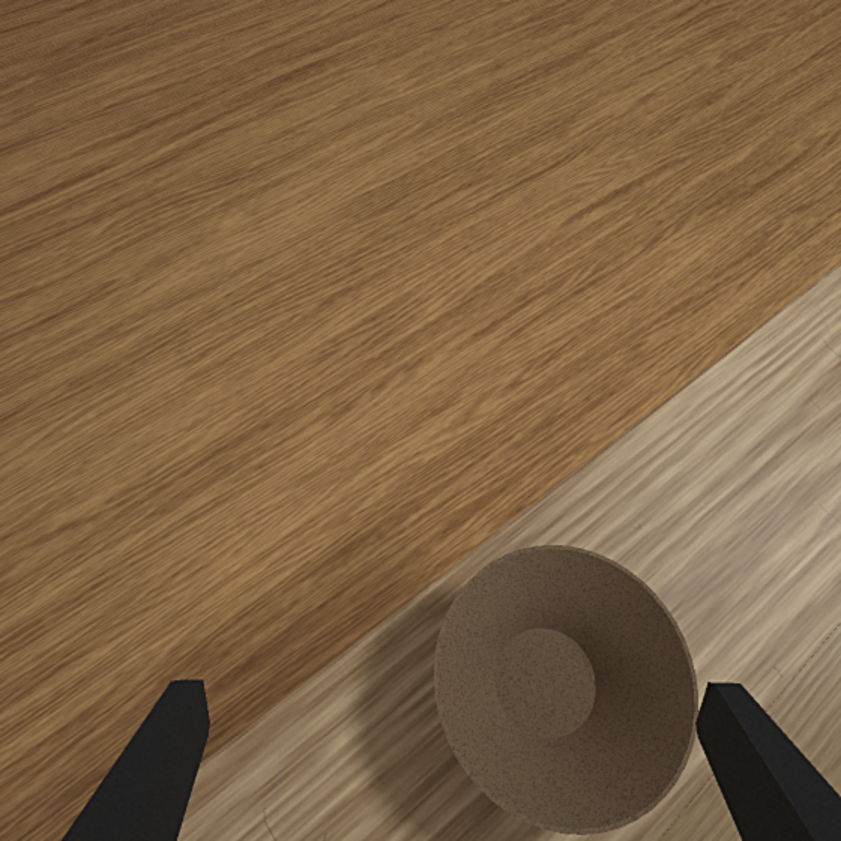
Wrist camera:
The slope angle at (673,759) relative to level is 52 degrees.
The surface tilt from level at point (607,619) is 51 degrees.
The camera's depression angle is 64 degrees.
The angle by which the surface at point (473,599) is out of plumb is 38 degrees.
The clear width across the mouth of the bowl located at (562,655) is 0.101m.
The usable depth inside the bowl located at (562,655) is 0.035m.
